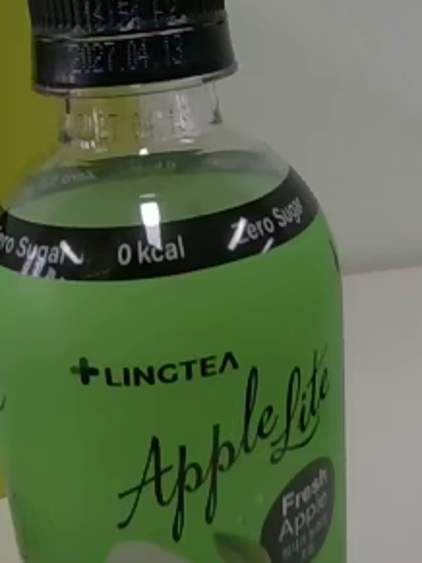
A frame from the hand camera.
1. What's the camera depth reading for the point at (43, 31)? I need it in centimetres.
10.7
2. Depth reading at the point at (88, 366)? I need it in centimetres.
10.6
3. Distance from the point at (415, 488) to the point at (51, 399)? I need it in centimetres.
23.0
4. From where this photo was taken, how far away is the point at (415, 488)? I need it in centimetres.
30.6
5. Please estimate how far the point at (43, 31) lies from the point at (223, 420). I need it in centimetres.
6.2
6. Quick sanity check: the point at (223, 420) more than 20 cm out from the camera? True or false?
False.
